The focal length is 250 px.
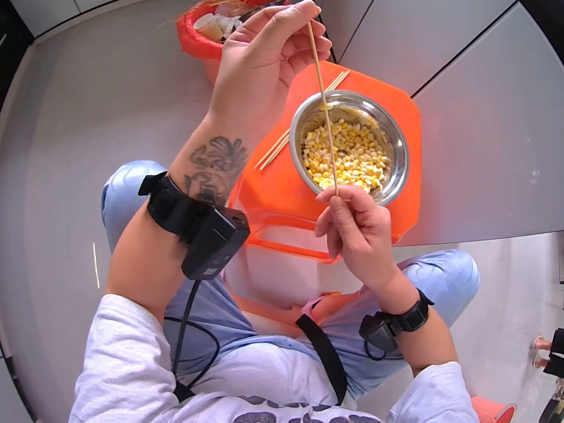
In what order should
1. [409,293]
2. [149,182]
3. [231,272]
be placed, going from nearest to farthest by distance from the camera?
[149,182]
[409,293]
[231,272]

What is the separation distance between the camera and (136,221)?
0.203m

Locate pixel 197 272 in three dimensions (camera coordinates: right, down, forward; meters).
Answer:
(-0.072, 0.051, 0.202)

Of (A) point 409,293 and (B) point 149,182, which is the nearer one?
(B) point 149,182

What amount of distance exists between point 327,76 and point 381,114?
0.407ft

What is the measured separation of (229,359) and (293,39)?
42.0 cm

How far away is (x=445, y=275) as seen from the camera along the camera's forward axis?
340 millimetres

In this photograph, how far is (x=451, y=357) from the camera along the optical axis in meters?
0.271

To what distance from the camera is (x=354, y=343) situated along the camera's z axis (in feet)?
1.284

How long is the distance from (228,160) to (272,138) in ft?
0.598

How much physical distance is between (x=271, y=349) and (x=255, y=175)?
0.277m

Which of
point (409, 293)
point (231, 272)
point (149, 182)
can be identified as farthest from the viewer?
point (231, 272)

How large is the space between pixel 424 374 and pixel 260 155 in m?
0.404

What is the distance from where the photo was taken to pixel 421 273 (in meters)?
0.373

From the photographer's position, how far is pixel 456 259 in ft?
1.140

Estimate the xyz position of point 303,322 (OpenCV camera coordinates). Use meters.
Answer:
(0.046, 0.243, 0.516)

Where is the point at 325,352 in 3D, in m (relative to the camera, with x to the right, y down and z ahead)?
(0.075, 0.249, 0.392)

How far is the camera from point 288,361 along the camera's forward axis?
1.137 ft

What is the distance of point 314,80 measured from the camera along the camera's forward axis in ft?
1.248

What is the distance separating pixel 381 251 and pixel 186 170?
202 millimetres

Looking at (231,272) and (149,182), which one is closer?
(149,182)

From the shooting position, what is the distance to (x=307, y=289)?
2.635 ft

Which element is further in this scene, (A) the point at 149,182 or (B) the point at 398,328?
(B) the point at 398,328
